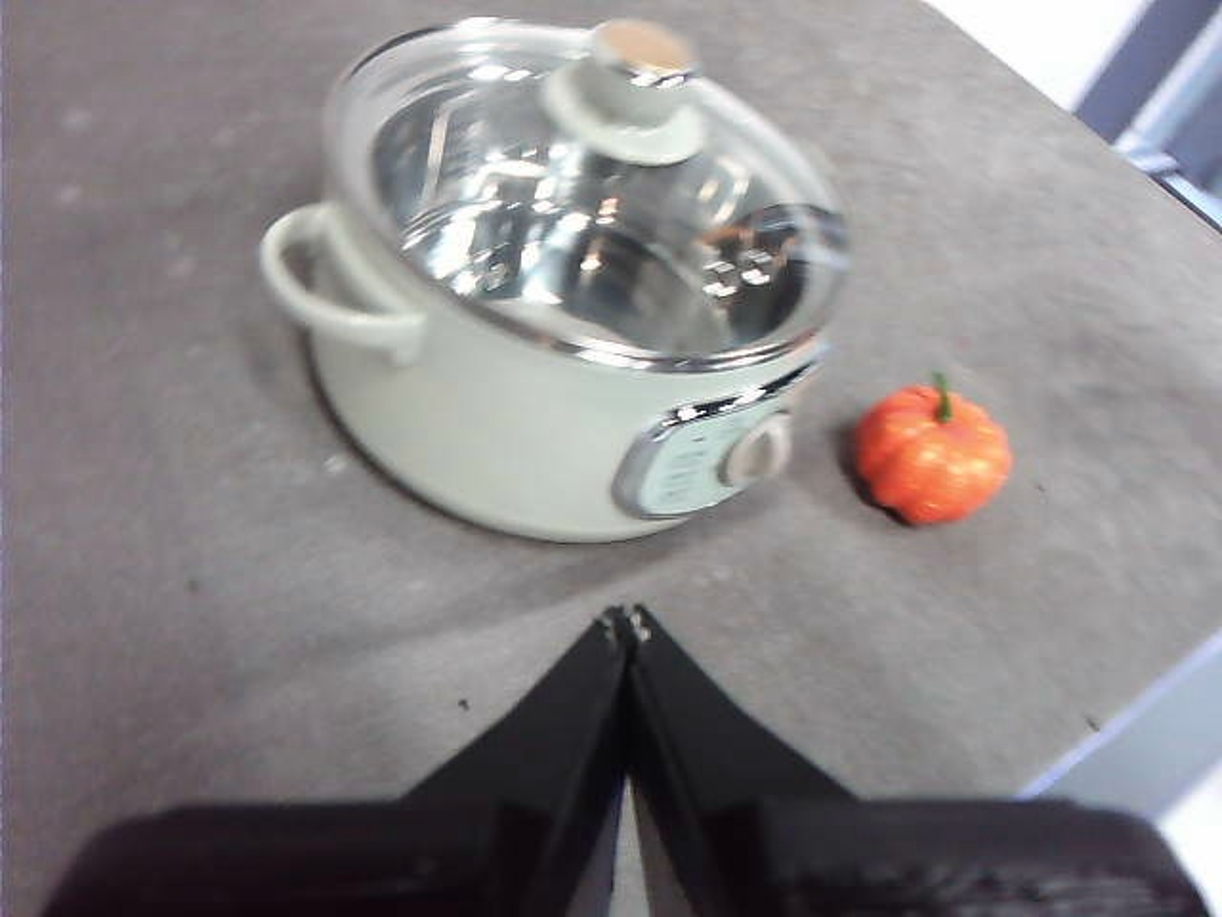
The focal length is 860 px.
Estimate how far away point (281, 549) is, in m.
0.394
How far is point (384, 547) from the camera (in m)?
0.408
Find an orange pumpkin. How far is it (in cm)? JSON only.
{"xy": [936, 457], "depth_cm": 47.2}
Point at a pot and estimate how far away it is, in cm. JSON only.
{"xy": [579, 262], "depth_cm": 50.4}
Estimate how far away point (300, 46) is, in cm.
65.5
